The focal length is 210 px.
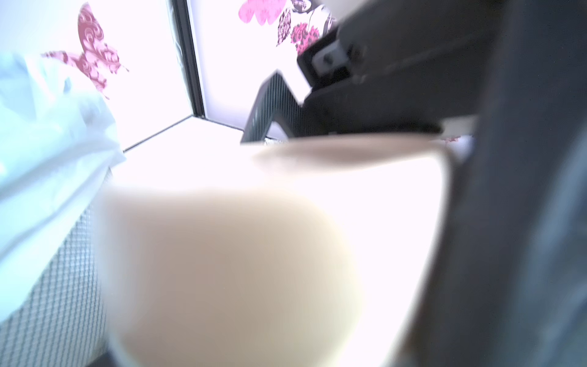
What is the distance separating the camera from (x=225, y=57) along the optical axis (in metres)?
0.68

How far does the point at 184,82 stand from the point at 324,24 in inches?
20.73

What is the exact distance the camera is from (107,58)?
518 millimetres

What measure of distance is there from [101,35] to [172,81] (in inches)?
8.50

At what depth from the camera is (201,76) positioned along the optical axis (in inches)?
29.55

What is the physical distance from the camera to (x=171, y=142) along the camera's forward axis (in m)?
0.58

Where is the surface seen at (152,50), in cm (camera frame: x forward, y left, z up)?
(61.5, 43.4, 35.8)

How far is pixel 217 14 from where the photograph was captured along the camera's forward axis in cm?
61.9

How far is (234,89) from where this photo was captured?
2.402 ft

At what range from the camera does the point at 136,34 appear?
0.56 metres

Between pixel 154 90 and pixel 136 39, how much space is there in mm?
131

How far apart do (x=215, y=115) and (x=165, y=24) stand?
0.30 meters

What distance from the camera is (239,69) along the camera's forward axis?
0.69 m

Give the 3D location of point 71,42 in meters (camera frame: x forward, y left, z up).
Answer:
(0.450, 0.496, 0.278)

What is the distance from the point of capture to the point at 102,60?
0.51 metres

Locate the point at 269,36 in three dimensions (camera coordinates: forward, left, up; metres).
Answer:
(0.605, 0.077, 0.388)
